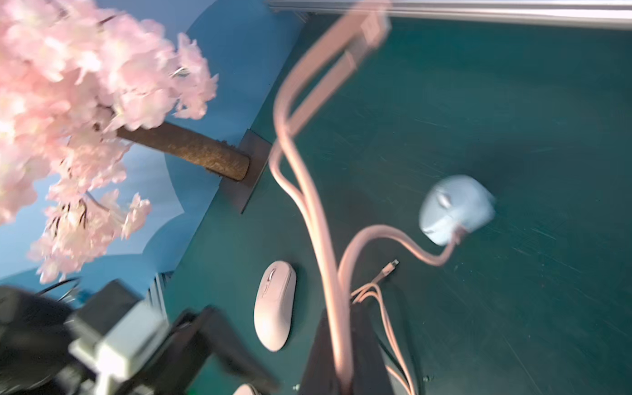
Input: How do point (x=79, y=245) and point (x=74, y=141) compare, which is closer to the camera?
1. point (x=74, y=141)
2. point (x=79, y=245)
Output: 1
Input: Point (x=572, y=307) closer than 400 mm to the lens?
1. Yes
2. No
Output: 1
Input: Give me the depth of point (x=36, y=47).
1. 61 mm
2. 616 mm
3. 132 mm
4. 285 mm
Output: 4
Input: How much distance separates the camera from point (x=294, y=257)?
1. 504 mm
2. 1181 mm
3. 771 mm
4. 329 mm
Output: 1
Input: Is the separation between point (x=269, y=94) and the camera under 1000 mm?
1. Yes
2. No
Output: 1
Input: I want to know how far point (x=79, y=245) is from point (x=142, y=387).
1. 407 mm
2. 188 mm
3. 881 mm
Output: 1
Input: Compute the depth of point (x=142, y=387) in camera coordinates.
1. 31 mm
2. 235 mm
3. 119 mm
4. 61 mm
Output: 2
